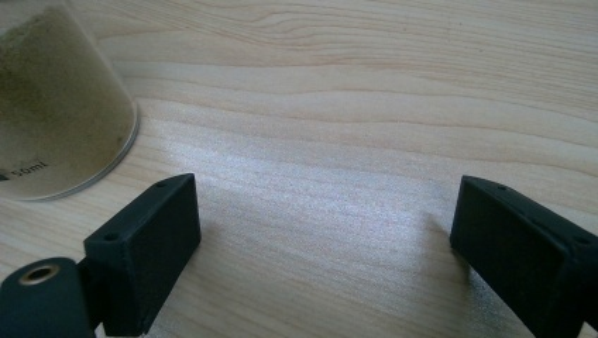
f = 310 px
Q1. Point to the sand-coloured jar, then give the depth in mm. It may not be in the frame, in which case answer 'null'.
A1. (57,106), 119 millimetres

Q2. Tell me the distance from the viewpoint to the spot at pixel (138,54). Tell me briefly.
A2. Estimated at 192 millimetres.

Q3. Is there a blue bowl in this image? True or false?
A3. False.

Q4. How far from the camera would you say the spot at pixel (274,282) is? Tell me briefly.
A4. Roughly 122 millimetres from the viewpoint.

